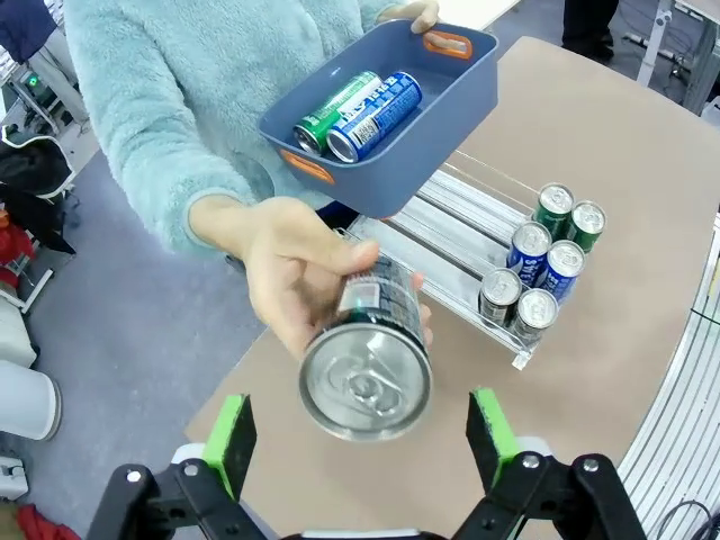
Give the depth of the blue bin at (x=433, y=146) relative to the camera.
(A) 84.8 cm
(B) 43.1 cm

B

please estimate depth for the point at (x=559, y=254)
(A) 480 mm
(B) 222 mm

A

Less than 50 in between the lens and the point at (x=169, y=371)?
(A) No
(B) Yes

A

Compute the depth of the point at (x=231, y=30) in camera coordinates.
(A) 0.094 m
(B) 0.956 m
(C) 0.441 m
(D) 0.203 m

C

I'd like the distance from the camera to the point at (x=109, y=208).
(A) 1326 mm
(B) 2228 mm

B

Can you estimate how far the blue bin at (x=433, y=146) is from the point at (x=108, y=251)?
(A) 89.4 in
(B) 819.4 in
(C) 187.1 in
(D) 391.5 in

A

